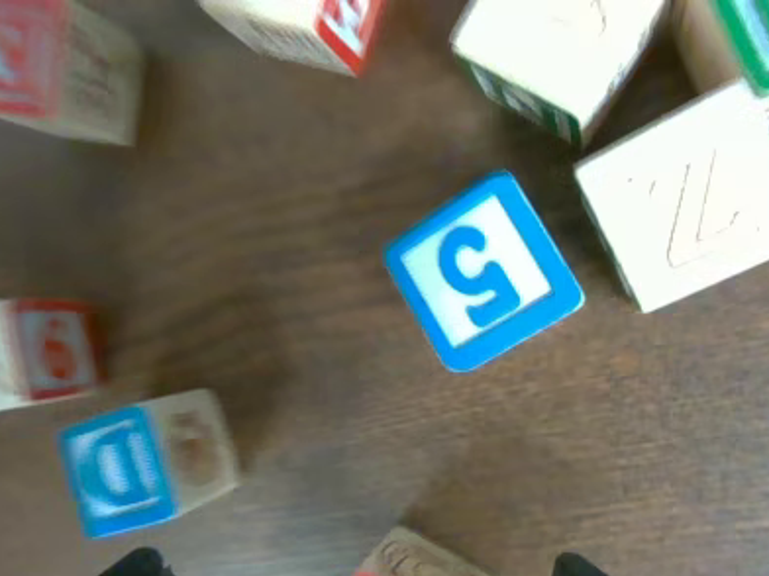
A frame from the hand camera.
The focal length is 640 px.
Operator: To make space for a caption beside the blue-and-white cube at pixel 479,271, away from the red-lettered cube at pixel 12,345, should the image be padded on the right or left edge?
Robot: right
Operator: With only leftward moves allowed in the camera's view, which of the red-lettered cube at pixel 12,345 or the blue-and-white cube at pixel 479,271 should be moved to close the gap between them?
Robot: the blue-and-white cube
